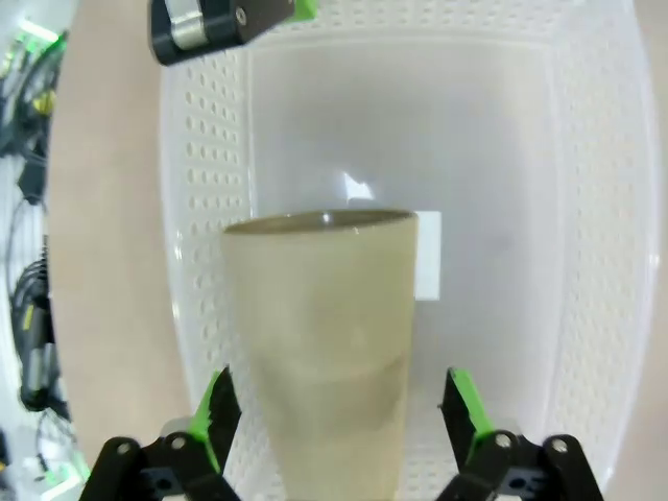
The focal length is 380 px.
deeper of the point at 501,205 and the point at 616,176 = the point at 501,205
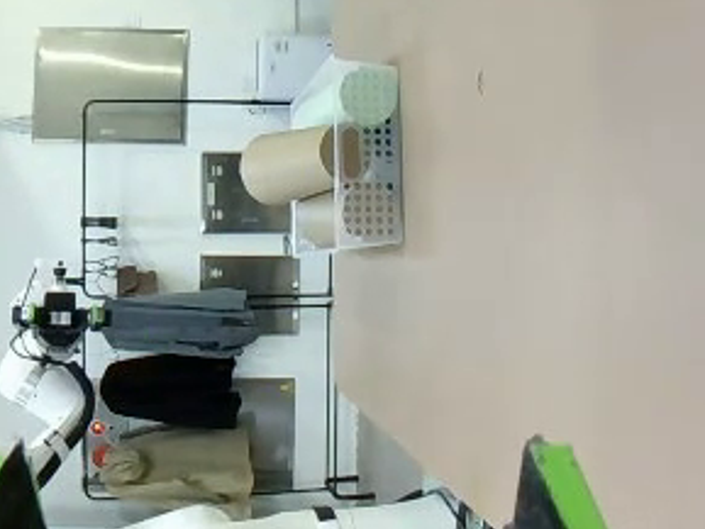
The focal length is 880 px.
deeper of the point at 6,79 and the point at 569,262 = the point at 6,79
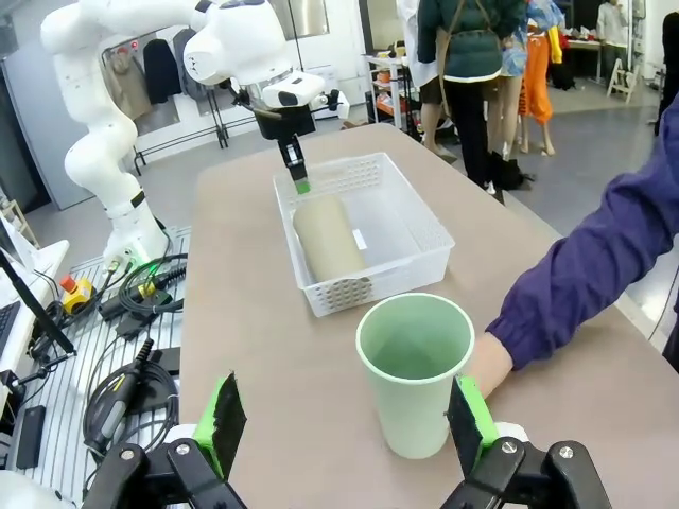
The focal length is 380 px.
deeper of the point at 525,330 and the point at 435,46 = the point at 435,46
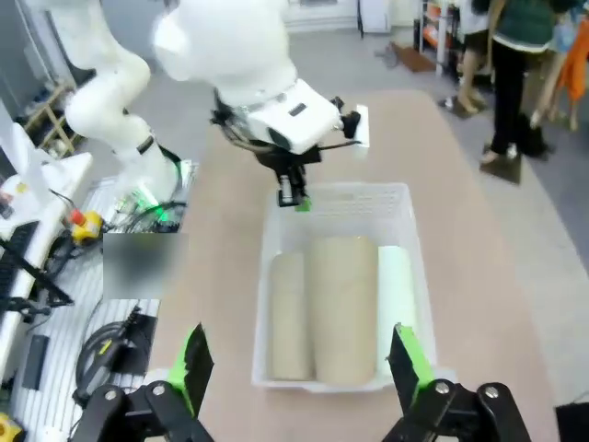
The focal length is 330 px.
deeper of the point at 242,194 and the point at 540,87 = the point at 540,87
